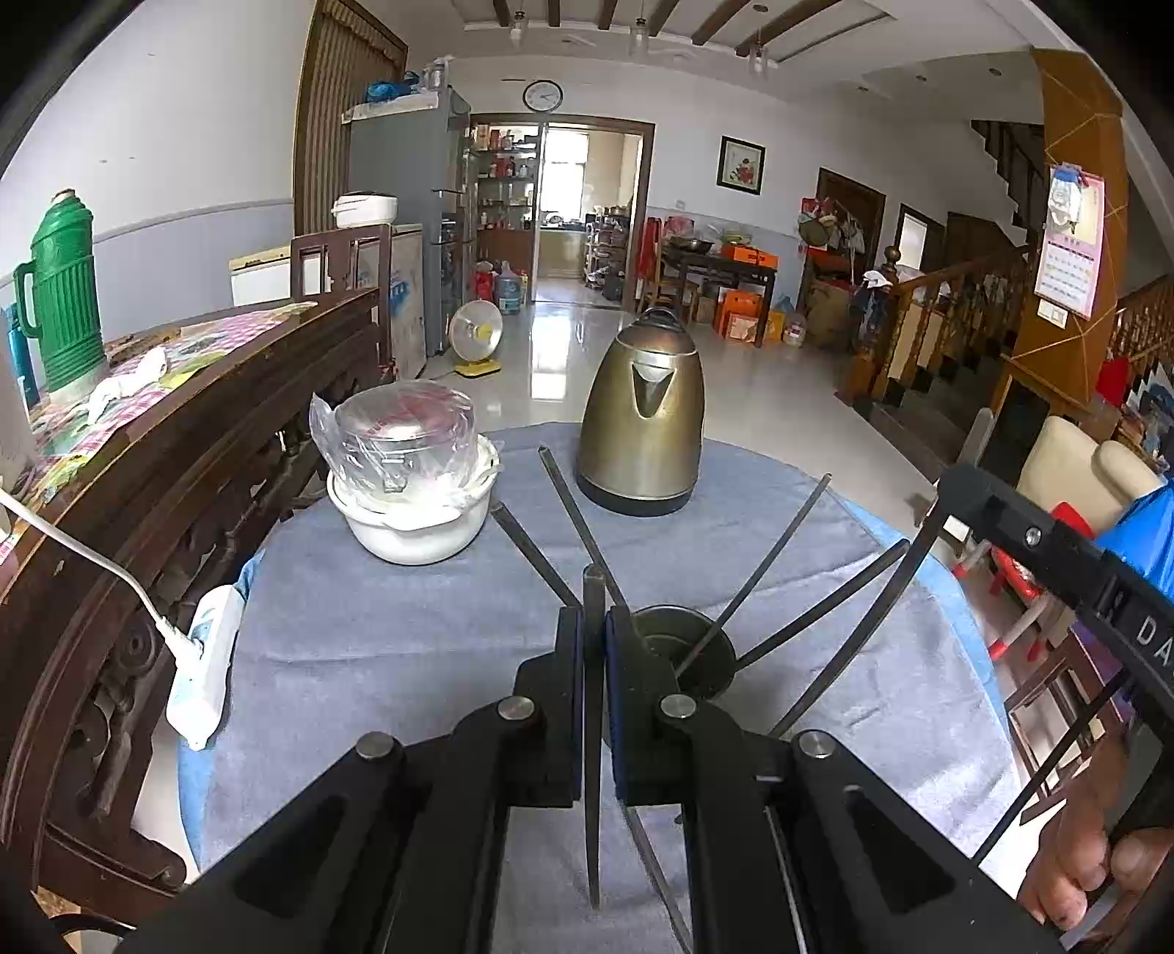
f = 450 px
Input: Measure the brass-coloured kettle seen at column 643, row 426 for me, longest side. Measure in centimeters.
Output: about 25.1 cm
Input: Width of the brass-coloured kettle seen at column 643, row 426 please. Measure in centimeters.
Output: about 13.7 cm
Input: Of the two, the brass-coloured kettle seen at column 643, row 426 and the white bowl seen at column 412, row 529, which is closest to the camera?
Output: the white bowl
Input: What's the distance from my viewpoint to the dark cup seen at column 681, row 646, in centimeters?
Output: about 29.6 cm
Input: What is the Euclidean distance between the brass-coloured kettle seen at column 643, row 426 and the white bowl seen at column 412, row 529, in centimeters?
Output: about 26.0 cm
